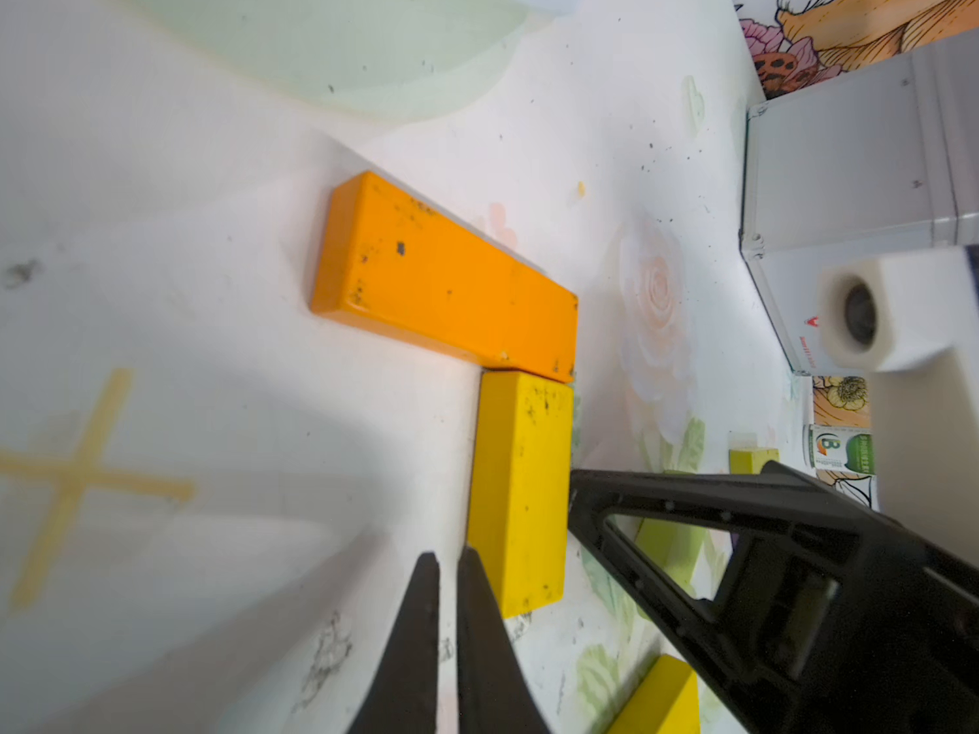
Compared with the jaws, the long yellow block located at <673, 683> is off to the right.
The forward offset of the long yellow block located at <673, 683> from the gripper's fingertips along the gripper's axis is 43 mm.
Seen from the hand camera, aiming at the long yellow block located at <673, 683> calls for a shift down.
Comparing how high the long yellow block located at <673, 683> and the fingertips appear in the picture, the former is lower.
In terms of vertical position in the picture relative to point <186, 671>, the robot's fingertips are further up.
